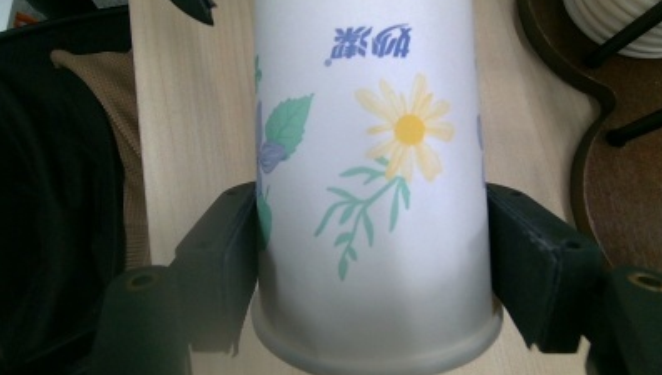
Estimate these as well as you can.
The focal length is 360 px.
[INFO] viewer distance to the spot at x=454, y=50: 0.06 meters
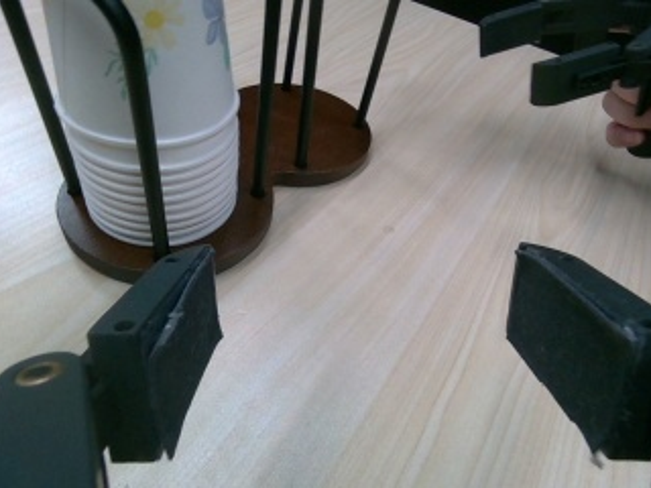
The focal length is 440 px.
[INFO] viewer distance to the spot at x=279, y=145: 0.27 meters
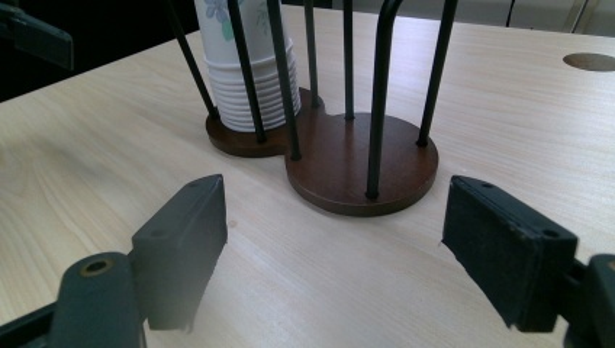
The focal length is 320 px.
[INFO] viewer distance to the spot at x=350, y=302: 0.15 meters
